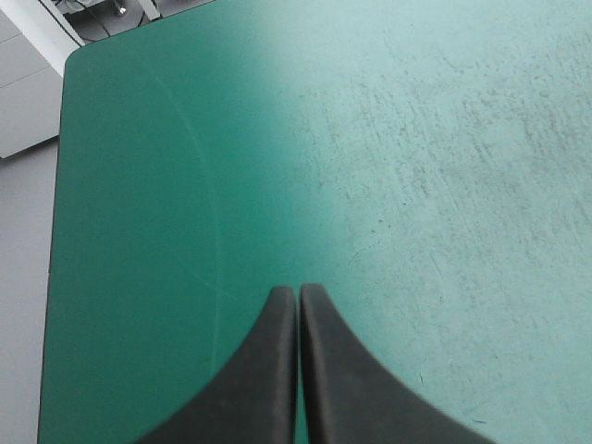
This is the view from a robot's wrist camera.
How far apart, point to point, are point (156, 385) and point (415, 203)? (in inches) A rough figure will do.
It's about 12 inches.
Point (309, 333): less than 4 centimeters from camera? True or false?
False
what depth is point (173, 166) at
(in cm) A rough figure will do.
Roughly 56 centimeters from the viewpoint.
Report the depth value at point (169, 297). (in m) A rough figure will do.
About 0.48 meters.
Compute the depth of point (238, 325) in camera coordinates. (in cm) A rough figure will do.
Estimated at 44 centimeters.
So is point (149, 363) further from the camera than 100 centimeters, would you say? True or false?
False
